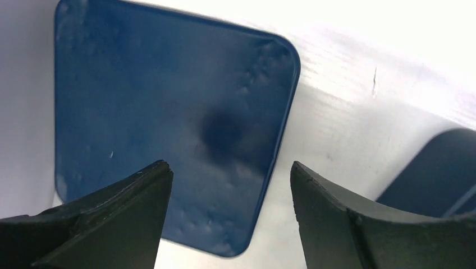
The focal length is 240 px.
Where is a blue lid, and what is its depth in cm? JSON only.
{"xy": [177, 80], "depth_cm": 18.6}
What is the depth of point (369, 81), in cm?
16.4
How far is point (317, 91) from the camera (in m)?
0.17
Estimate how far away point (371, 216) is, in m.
0.07
